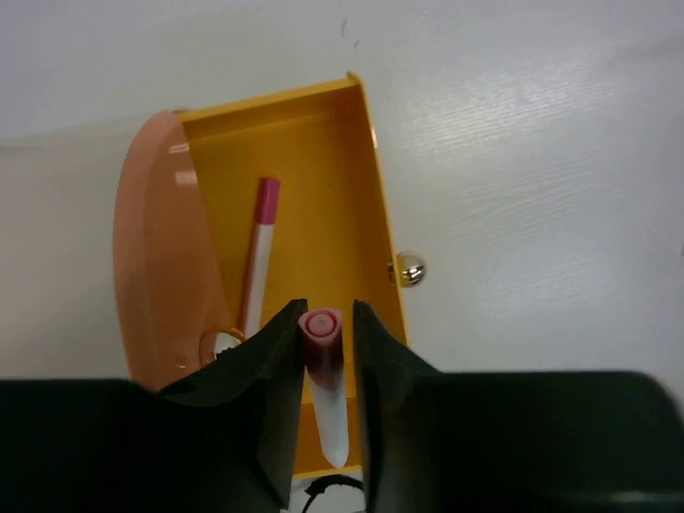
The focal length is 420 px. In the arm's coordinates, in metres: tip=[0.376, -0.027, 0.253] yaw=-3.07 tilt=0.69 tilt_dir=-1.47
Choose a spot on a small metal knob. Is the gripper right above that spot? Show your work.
Small metal knob: pixel (412, 273)
Where the gripper would land: (327, 308)
Offset right in the picture ≈ 0.043 m
Offset up in the picture ≈ -0.009 m (measured parallel to the ground, though from here the point appears above the landing spot)
Picture right, in the arm's axes = (cos(yaw), sin(yaw)) = (cos(-3.07), sin(-3.07)) = (-0.997, -0.072)
Picture up, in the arm's axes = (-sin(yaw), cos(yaw)) = (0.072, -0.997)
Move = offset right * picture right + offset up * picture up = 0.043 * (-0.997, -0.072) + (-0.009) * (0.072, -0.997) = (-0.044, 0.006) m
Goal = tip + move = (0.376, -0.027) + (-0.044, 0.006) = (0.332, -0.021) m
Length of the move = sqrt((-0.044)^2 + 0.006^2) = 0.044 m
Lined up (within 0.02 m)? 0.044 >= 0.02, so no
